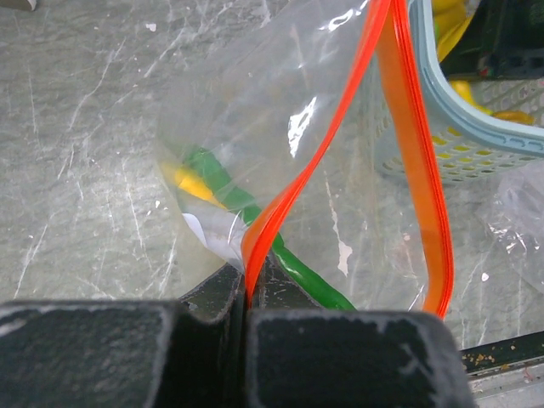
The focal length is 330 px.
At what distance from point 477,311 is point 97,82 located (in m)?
0.51

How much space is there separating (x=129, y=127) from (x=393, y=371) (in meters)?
0.39

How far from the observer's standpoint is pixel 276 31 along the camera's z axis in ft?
1.38

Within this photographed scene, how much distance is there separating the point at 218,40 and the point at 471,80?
287mm

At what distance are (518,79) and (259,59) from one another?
26.9 centimetres

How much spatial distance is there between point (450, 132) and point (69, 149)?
14.24 inches

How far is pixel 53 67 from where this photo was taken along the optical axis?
1.217ft

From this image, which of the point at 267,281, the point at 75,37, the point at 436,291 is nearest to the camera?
the point at 267,281

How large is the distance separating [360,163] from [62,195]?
0.33 m

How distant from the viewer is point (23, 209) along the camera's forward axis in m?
0.33

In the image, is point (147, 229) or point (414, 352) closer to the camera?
point (414, 352)

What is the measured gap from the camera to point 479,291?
1.271 feet

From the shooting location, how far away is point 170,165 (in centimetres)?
36.7

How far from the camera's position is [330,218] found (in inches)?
14.96

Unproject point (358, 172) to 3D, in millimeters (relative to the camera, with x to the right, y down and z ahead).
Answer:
(104, -41, 398)

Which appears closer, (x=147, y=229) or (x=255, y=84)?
(x=147, y=229)

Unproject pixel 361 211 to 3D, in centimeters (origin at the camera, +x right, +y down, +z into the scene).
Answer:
(10.5, 0.6, 38.8)

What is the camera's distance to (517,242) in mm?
409

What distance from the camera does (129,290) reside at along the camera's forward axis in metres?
0.33

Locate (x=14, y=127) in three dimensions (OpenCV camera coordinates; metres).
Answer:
(-0.273, -0.084, 0.350)

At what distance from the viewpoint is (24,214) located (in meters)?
0.33

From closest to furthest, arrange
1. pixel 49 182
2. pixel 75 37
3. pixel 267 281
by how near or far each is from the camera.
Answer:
pixel 267 281 < pixel 49 182 < pixel 75 37

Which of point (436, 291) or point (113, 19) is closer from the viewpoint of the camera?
point (436, 291)
